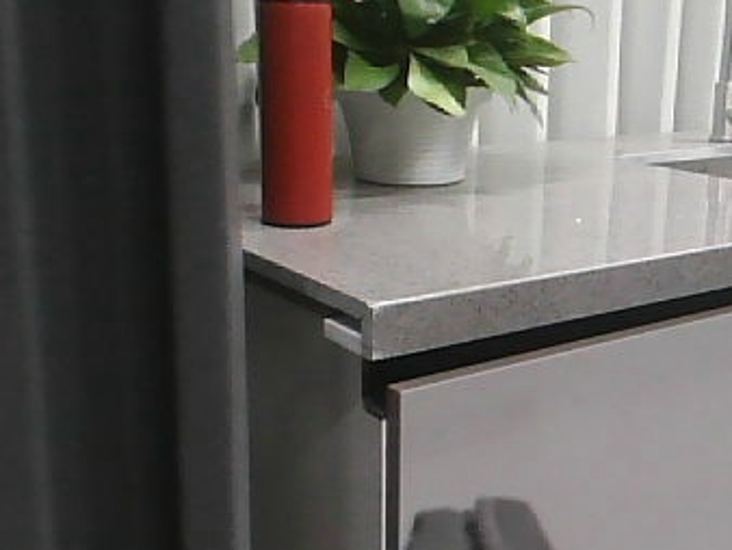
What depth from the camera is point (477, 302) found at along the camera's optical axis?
0.79 metres

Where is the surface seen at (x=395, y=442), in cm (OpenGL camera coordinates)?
(2.1, -12.1, -76.4)

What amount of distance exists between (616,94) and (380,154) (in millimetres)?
691

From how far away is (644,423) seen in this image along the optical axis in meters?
0.88

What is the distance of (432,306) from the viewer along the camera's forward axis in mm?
768

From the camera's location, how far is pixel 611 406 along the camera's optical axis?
0.86m

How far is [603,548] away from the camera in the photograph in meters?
0.89

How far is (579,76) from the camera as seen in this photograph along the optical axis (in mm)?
1670

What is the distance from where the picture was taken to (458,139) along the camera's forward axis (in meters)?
1.19

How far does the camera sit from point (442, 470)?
78.5cm

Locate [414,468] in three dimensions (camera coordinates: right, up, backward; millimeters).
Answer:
(36, -142, -773)

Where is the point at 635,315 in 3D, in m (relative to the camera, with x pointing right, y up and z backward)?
(0.232, -0.035, -0.896)

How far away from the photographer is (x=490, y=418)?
31.35 inches
